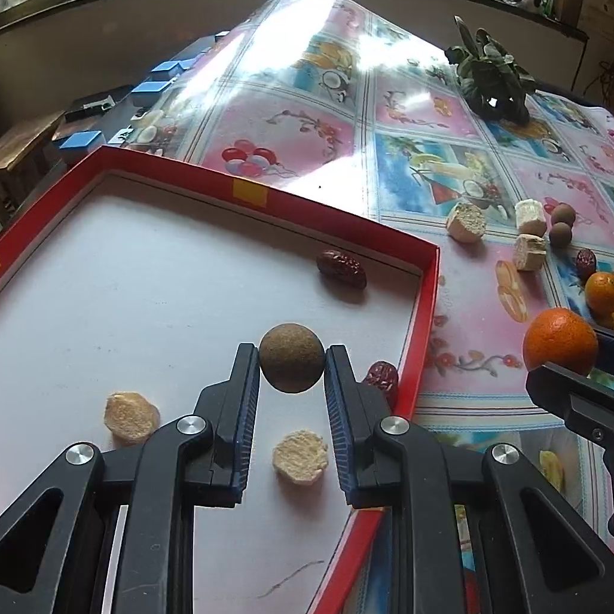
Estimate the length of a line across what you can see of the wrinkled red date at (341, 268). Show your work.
Real size ≈ 3.1 cm
Opposite edges: (316, 259), (366, 277)
Apparent size = √((366 - 316)² + (277 - 259)²) = 53 px
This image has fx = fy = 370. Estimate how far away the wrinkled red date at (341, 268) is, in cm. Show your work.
Distance = focal length × real size / apparent size = 370 × 3.1 / 53 = 21.6 cm
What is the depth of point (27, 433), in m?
0.144
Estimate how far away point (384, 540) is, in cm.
13.2
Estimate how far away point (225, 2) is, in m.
1.010
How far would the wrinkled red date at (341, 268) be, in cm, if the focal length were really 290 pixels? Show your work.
Distance = focal length × real size / apparent size = 290 × 3.1 / 53 = 17.0 cm
